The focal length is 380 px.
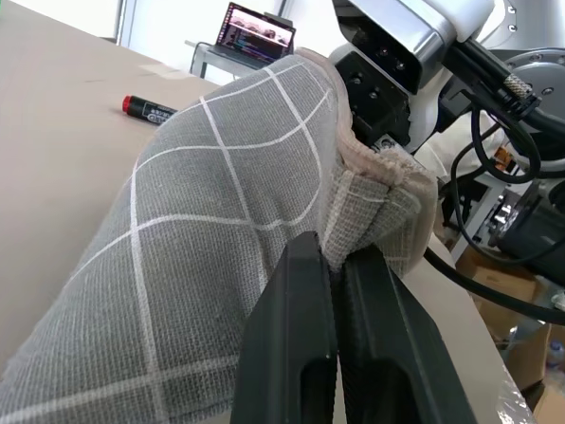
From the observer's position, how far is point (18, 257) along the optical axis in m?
0.16

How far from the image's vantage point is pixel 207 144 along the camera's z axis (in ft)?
0.45

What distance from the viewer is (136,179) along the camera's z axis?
0.13m

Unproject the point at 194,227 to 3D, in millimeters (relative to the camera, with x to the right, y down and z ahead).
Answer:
(-25, 4, 109)

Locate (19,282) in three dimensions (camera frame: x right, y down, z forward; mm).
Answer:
(-103, 27, 146)

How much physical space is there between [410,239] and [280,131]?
0.241 feet

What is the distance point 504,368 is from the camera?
22.1 centimetres

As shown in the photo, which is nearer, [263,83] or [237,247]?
[237,247]

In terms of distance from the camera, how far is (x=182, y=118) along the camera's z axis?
0.496 ft

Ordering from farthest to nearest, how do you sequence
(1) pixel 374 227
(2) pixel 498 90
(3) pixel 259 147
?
1. (3) pixel 259 147
2. (2) pixel 498 90
3. (1) pixel 374 227

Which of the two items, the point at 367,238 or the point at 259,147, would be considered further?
the point at 259,147

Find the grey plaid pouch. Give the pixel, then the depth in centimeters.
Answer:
[223,271], 10.3 centimeters

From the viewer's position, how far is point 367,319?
6.3cm

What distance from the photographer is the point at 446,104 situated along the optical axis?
0.603 feet

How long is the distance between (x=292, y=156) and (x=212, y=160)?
0.03 meters

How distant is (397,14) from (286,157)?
0.06 meters

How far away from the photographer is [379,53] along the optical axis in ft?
0.42

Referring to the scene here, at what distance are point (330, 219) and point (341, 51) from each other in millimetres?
134
